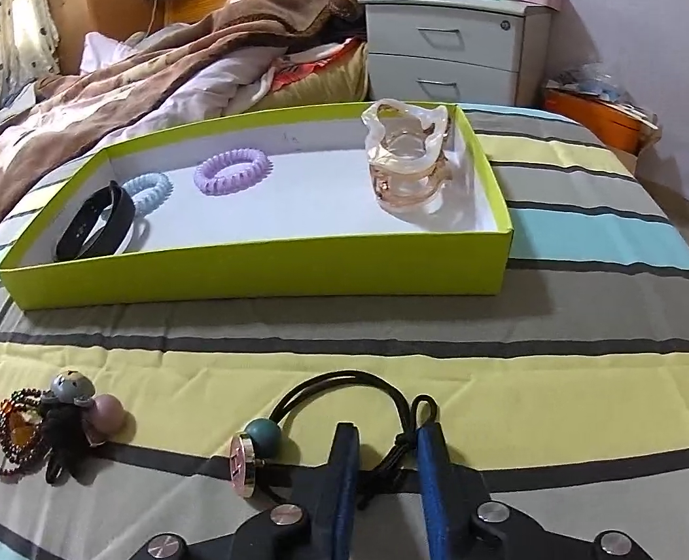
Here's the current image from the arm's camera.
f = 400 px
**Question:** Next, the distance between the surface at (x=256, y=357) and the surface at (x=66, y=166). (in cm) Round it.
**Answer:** roughly 40 centimetres

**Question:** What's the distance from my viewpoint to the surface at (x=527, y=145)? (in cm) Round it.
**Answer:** roughly 27 centimetres

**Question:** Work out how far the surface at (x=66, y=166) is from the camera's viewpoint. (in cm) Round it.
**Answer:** roughly 37 centimetres

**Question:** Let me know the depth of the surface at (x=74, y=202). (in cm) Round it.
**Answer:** roughly 25 centimetres

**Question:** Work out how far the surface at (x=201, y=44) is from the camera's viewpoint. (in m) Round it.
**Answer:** roughly 0.90 metres

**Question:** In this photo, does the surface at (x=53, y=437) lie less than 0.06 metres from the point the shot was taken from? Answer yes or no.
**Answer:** no

